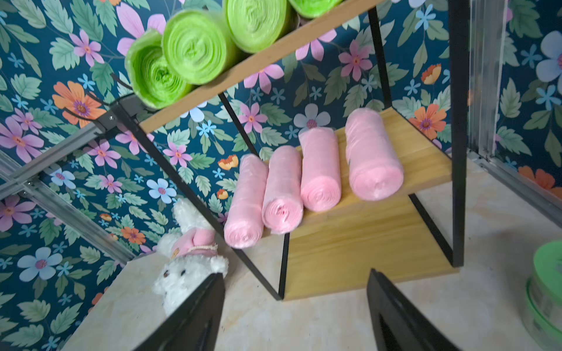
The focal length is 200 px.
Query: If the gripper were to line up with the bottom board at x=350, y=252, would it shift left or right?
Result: Right
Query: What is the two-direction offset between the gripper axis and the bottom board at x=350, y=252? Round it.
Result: Right: 11 centimeters, then down: 20 centimeters
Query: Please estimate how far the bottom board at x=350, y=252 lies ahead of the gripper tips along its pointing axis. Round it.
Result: 21 centimeters
